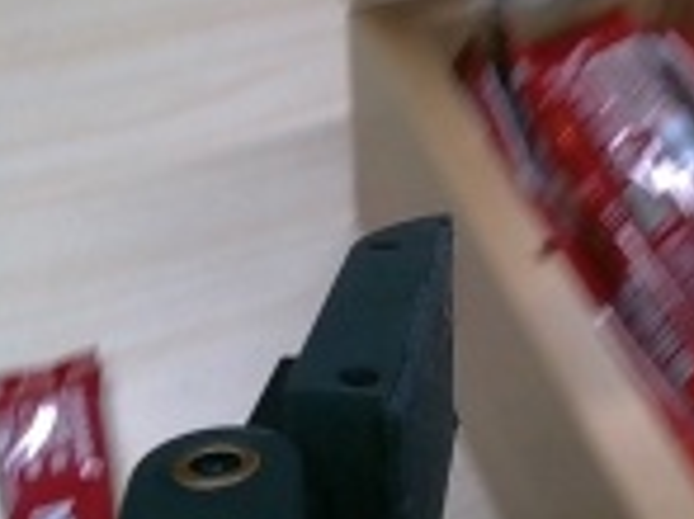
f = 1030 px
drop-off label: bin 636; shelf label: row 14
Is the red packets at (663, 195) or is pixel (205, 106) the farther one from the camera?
pixel (205, 106)
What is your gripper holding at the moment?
Nothing that can be seen.
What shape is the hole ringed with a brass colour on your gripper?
The hole is round.
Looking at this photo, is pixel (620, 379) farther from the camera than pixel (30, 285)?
no
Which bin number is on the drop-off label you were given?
Bin 636
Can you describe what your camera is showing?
A dark gripper finger is over a pale wood-grain surface, with a shiny red packet at the lower left and a box of red packaging on the right.
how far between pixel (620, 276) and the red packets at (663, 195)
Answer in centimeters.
about 2.2 cm
